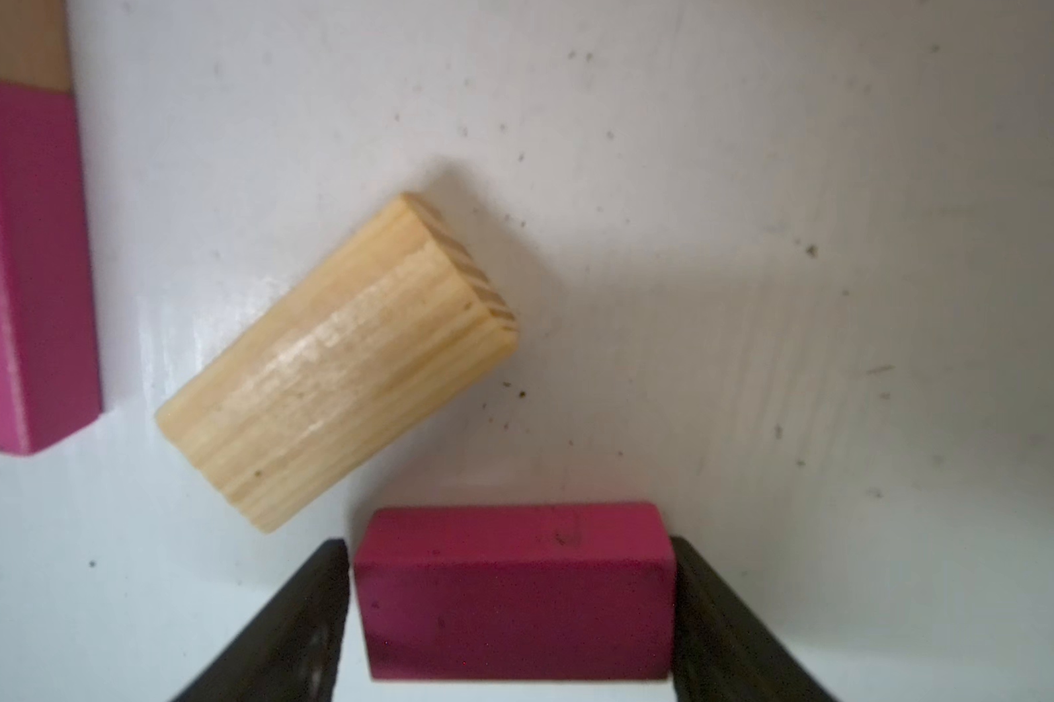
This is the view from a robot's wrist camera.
In the real world, the longest dimension of the pink block at (503, 593) is about 5.9 centimeters.
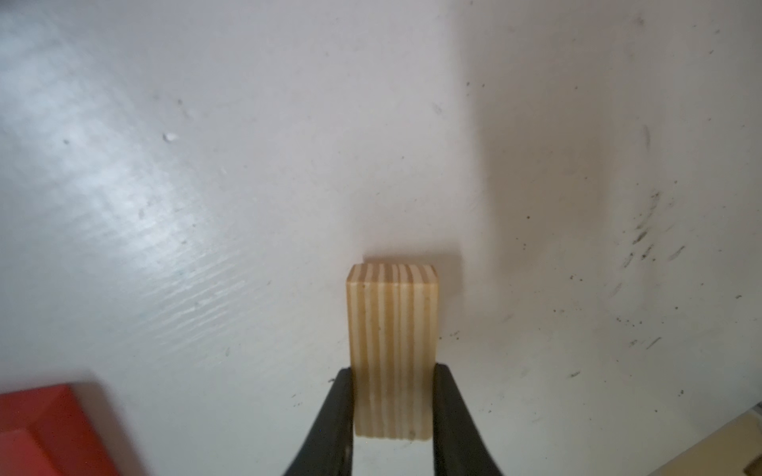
In the real world, the longest dimension of the striped plain-wood rectangular block at (393, 293) is about 6.0 centimeters.
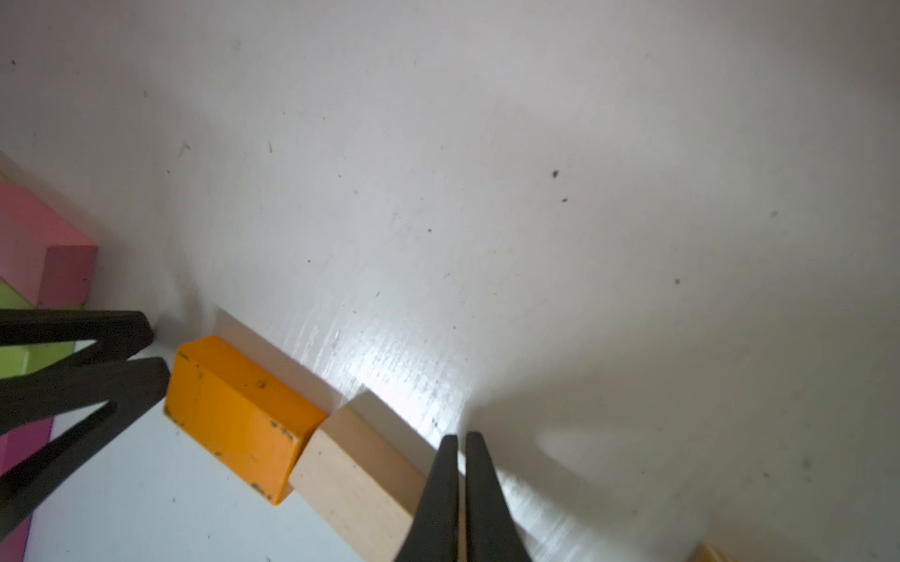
In the real world, the longest dimension of the orange block at (232, 406) is about 5.6 centimeters.
